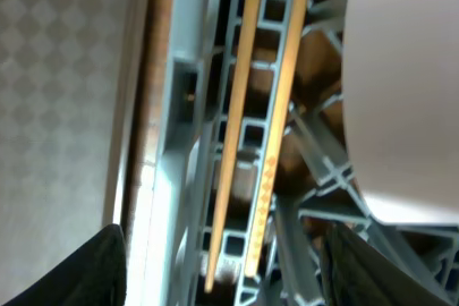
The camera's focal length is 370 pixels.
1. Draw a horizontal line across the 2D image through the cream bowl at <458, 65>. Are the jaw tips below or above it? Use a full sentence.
In the 2D image, the jaw tips are below the cream bowl at <458, 65>.
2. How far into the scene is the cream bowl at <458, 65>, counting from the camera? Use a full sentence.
Seen from the camera, the cream bowl at <458, 65> lies at a depth of 9.2 cm.
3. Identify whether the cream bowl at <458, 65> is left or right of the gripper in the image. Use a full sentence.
To line up with the cream bowl at <458, 65>, the gripper must shift right.
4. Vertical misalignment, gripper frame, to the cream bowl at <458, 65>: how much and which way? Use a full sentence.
In the gripper's frame, the cream bowl at <458, 65> sits relative to its pointing line, up or down, at 4.5 cm up.
